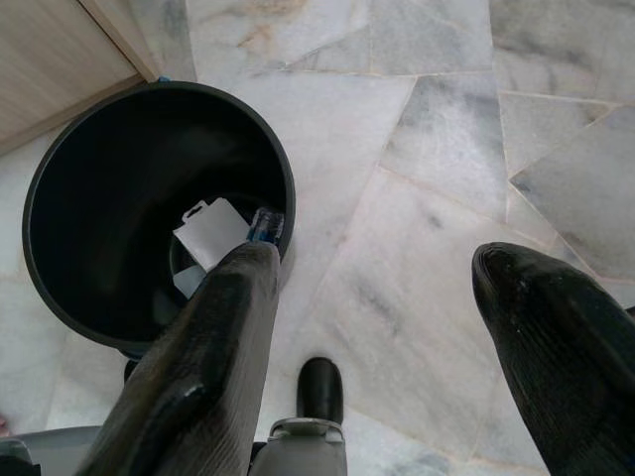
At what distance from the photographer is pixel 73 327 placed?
415 mm

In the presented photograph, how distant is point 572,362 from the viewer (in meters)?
0.06

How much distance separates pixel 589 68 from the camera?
0.72 m

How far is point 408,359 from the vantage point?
65.2 centimetres

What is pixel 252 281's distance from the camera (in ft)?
0.24

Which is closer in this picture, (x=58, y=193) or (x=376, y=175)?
(x=58, y=193)

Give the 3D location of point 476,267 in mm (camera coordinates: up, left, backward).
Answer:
(-8, -39, -97)

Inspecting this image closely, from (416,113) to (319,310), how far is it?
392 mm

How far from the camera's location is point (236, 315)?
0.211 feet

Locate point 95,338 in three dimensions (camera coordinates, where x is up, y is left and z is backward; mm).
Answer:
(-108, 230, -418)

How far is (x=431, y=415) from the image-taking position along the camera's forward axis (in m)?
0.63

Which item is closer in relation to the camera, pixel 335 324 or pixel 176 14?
pixel 335 324

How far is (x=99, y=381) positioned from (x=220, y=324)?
2.450 ft

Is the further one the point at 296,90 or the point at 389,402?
the point at 296,90

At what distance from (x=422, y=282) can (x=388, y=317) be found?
82mm

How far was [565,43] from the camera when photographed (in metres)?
0.73

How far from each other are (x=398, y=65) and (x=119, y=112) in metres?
0.51

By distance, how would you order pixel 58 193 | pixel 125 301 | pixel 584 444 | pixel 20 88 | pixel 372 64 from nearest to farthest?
pixel 584 444, pixel 58 193, pixel 125 301, pixel 20 88, pixel 372 64

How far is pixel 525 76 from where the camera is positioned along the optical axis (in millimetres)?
728

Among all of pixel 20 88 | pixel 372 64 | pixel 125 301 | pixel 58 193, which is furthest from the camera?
pixel 372 64

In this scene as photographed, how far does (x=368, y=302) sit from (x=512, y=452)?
31.4 cm

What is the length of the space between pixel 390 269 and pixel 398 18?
0.48 metres

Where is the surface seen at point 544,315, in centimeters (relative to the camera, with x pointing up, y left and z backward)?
(-1.4, -3.8, -6.7)
